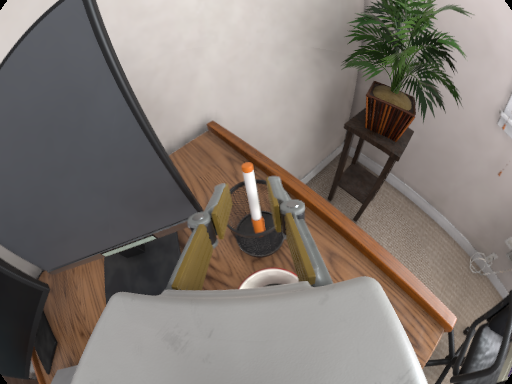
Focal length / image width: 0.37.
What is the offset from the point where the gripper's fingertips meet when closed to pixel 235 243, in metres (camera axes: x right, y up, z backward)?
(-0.027, -0.079, -0.136)

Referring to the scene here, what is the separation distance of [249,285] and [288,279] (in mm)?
46

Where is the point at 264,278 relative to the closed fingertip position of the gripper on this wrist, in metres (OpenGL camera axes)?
(0.017, -0.098, -0.042)

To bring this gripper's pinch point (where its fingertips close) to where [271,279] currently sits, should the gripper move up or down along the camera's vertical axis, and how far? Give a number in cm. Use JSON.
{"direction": "down", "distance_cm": 10.7}

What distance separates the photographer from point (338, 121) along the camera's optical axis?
1.098 metres

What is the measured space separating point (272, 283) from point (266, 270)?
0.088m

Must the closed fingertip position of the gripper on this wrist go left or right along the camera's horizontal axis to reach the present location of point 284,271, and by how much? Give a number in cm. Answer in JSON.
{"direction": "right", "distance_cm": 3.7}

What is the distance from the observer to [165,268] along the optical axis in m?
0.284

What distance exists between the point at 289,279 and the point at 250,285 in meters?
0.046

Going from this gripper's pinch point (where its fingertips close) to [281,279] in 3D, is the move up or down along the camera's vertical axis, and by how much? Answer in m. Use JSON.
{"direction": "down", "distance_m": 0.105}

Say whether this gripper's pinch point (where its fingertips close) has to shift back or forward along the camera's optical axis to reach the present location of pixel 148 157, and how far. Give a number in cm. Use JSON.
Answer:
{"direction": "back", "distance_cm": 3.8}

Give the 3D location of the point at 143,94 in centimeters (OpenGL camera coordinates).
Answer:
(-26.1, 22.6, -34.4)

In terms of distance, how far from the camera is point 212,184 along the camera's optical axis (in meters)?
0.389

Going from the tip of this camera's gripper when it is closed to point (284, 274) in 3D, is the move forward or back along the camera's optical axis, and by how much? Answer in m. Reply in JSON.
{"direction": "forward", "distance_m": 0.019}

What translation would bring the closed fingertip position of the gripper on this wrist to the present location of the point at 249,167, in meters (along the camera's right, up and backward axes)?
(-0.001, 0.036, -0.051)

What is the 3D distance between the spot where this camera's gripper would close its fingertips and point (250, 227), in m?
0.157

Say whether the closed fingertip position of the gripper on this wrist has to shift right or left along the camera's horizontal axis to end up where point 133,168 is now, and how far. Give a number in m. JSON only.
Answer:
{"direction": "left", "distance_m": 0.096}

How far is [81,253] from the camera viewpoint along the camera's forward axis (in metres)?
0.185

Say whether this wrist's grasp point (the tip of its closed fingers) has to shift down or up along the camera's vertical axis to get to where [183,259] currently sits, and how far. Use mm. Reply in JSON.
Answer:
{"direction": "down", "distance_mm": 29}

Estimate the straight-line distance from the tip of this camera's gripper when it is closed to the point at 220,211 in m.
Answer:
0.036
